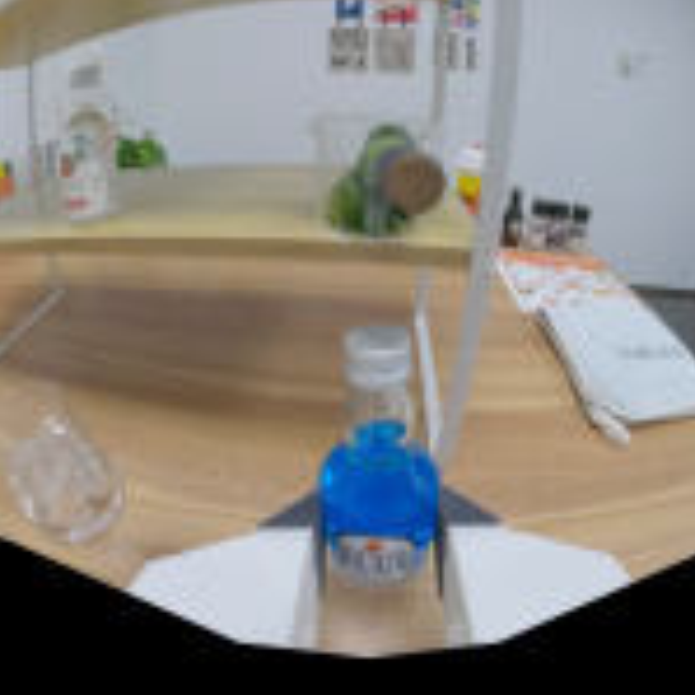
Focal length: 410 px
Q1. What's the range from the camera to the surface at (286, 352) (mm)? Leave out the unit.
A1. 379

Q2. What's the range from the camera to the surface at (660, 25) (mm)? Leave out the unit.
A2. 1129

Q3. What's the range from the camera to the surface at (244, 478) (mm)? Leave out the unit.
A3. 260

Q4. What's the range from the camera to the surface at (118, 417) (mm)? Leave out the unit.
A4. 294

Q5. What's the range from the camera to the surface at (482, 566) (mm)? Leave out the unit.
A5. 77

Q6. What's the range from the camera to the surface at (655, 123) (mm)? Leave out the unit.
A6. 1499

